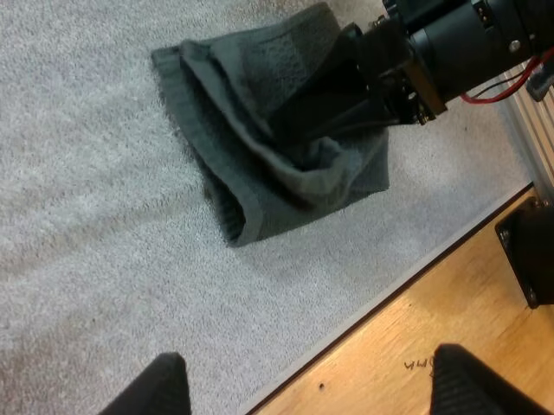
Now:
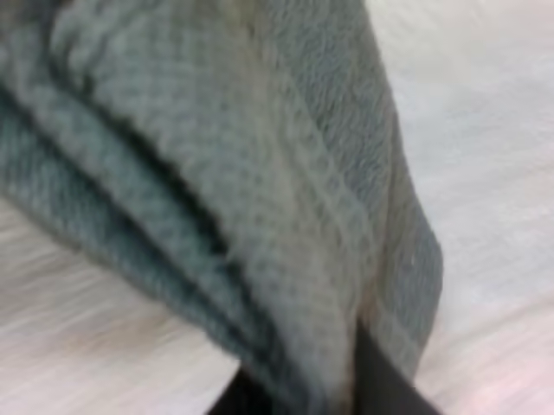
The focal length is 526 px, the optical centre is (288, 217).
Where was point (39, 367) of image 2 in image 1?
out of view
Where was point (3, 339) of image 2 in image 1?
out of view
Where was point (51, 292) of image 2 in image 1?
out of view
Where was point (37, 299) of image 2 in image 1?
out of view
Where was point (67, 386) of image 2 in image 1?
out of view
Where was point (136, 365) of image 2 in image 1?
out of view
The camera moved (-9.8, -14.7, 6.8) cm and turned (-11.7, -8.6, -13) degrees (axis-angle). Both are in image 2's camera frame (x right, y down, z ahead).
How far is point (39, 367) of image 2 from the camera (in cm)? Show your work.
Same point in image 1: out of view, so can't triangulate
Depth by eye ≈ 18.0 cm
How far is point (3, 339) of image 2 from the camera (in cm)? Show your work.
Same point in image 1: out of view, so can't triangulate
Depth by eye ≈ 17.4 cm
